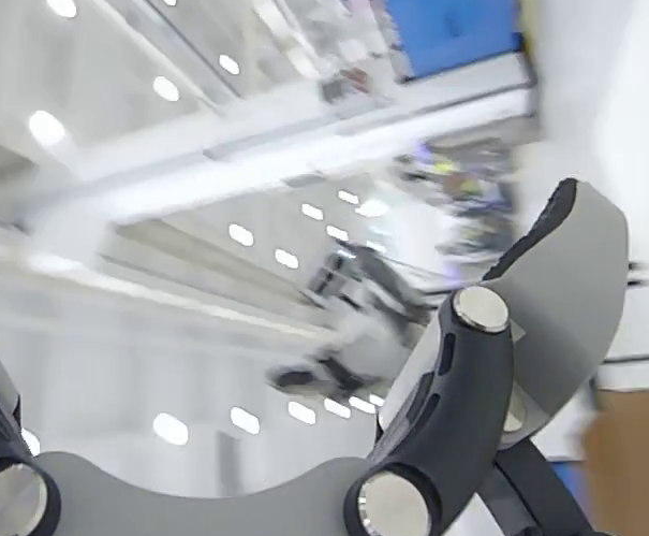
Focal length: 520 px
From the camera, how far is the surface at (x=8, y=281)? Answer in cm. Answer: 359.4
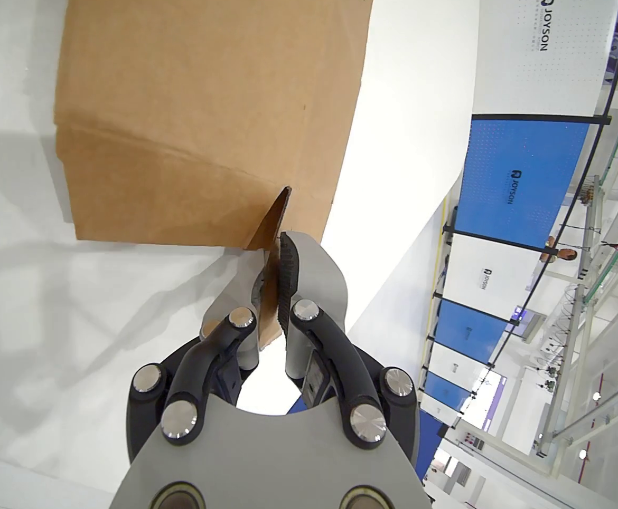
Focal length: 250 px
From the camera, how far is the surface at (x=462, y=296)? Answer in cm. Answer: 405.9
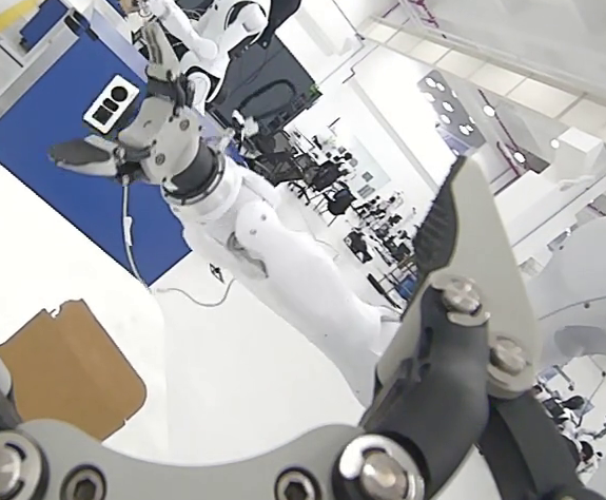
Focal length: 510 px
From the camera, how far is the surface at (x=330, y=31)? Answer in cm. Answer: 590.2
